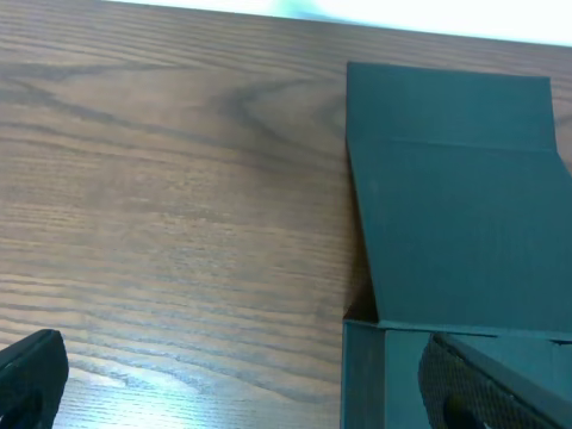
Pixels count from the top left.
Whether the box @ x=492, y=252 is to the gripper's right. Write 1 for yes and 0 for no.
1
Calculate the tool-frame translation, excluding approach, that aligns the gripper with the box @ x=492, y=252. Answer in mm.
right 191 millimeters, down 80 millimeters
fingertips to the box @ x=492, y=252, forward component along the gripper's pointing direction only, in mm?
177 millimeters
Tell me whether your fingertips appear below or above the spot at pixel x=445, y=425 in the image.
above
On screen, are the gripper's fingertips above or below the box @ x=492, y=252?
below
